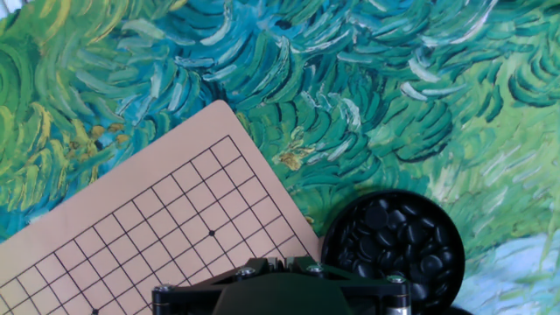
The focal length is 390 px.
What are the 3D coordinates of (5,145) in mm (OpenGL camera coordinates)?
(-266, 17, -378)

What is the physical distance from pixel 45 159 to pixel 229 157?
0.18 m

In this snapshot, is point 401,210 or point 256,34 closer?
point 401,210

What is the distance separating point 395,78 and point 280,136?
12.6 cm

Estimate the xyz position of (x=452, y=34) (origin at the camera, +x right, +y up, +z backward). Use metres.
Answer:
(0.166, 0.126, -0.389)

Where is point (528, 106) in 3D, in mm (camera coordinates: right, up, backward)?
(243, 57, -394)

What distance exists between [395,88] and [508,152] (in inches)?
5.14

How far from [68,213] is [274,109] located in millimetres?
223

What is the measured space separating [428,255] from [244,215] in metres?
0.17

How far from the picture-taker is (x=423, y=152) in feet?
1.29

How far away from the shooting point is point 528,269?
1.318 feet

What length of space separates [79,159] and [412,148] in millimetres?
325

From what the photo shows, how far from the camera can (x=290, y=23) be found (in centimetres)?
38.4

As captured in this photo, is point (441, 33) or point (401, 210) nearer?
point (401, 210)

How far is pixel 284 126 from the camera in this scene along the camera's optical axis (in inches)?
15.31

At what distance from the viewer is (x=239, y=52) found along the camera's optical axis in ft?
1.26

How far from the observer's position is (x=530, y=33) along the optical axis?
39.1 cm

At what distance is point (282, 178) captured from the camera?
1.280 ft

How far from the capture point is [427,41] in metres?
0.39

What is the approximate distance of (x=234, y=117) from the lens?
1.265 feet
